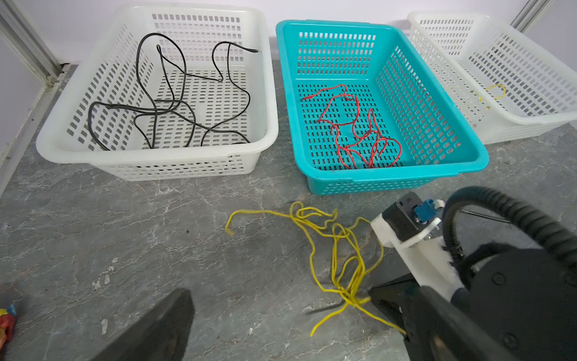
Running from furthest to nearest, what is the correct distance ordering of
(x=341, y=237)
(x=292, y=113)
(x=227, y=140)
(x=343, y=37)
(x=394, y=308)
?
(x=343, y=37) → (x=227, y=140) → (x=341, y=237) → (x=292, y=113) → (x=394, y=308)

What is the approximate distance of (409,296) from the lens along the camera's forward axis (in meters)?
0.209

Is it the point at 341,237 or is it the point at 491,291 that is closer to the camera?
the point at 491,291

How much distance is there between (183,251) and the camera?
30.9cm

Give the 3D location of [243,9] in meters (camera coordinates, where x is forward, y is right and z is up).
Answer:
(0.445, -0.089, 0.319)

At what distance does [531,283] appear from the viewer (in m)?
0.103

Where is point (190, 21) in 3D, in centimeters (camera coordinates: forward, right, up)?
(44.6, -19.3, 29.3)

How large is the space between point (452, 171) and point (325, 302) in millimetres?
219

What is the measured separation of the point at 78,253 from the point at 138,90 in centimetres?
26.1

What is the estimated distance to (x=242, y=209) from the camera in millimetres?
343

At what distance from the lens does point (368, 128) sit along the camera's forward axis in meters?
0.442

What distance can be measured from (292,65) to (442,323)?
0.489 meters

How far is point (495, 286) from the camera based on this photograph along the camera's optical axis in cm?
11.4

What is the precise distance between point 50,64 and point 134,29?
0.221 metres

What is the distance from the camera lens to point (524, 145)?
1.491 ft

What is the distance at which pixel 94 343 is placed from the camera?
25.7 centimetres

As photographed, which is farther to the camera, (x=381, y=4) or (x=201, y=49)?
(x=381, y=4)
